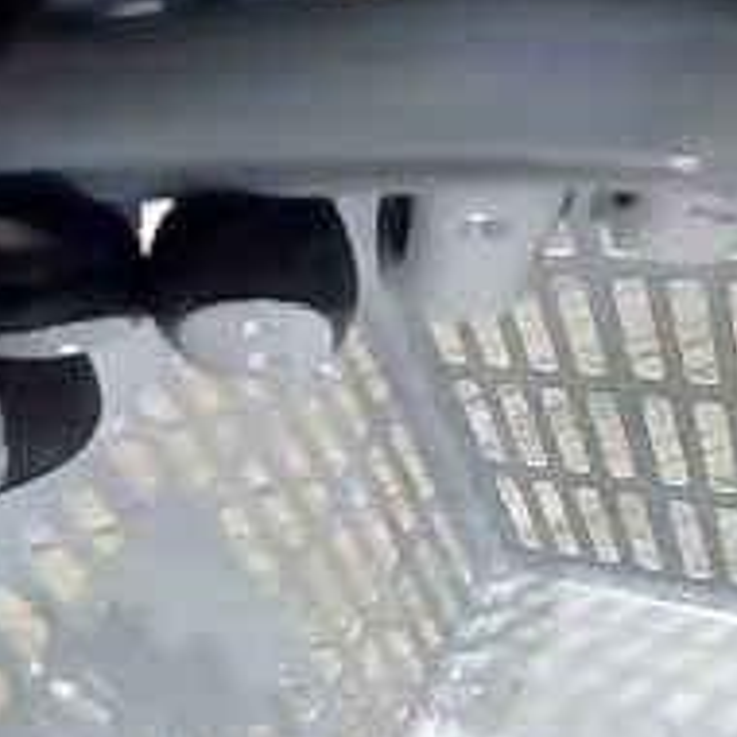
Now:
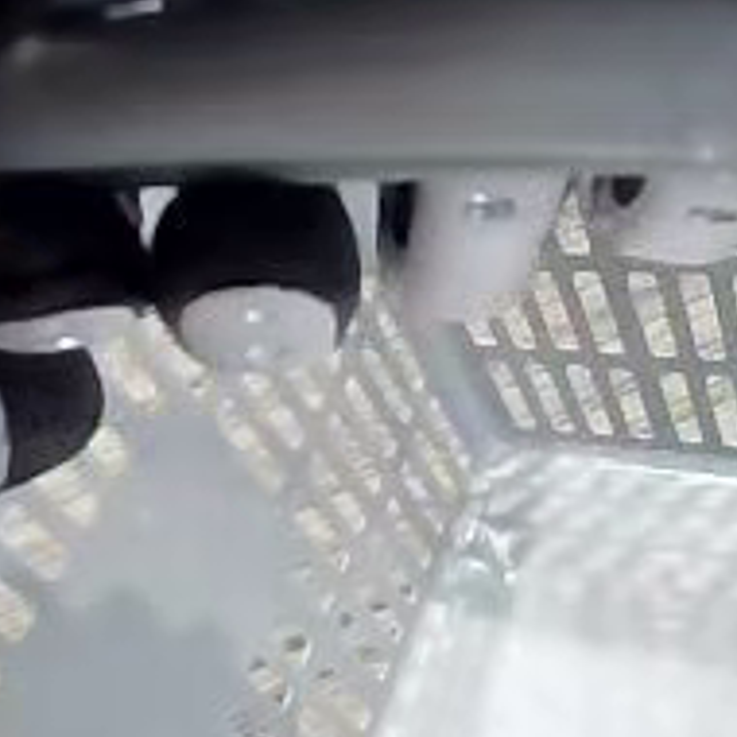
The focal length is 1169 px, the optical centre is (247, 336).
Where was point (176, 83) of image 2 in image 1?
moved
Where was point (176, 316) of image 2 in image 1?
on the gripper
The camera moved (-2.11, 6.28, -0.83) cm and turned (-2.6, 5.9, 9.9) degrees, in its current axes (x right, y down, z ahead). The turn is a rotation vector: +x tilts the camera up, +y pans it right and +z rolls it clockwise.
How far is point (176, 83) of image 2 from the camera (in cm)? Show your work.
Same point in image 1: it moved, so can't triangulate
Depth by eye ≈ 7.7 cm
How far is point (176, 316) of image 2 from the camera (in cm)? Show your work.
Same point in image 1: it moves with the camera, so can't triangulate
Depth by eye ≈ 9.9 cm
